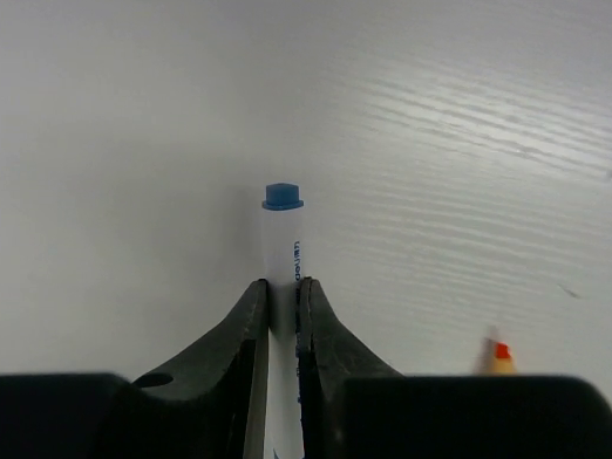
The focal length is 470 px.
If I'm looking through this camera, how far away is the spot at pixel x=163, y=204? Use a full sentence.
The distance from the camera to the spot at pixel x=163, y=204 is 195 mm.
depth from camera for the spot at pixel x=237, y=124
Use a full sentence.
Along the camera's viewing axis, the spot at pixel x=237, y=124 is 189 mm out.
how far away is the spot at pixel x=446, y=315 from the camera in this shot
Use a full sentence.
By my estimate, the spot at pixel x=446, y=315 is 194 mm from the camera.
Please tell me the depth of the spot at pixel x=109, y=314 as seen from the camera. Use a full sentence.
By my estimate, the spot at pixel x=109, y=314 is 203 mm from the camera.
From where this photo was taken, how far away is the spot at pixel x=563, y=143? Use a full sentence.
The estimated depth of the spot at pixel x=563, y=143 from the camera is 182 mm.
